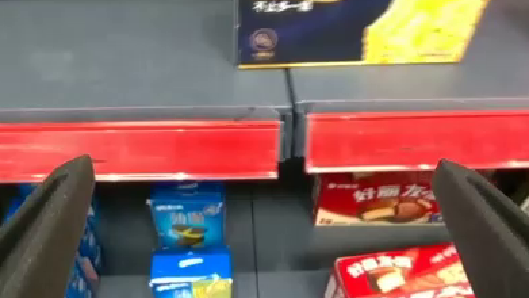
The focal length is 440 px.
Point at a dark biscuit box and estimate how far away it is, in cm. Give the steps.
Position in the image: (361, 3)
Endpoints: (238, 4), (485, 4)
Size in pixels = 485 − 238 = 247 px
Real size ≈ 15.1 cm
Distance from the camera = focal length × real size / size in pixels = 440 × 15.1 / 247 = 26.9 cm
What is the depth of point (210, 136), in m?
0.28
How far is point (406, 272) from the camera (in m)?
0.53
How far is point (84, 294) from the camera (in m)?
0.59
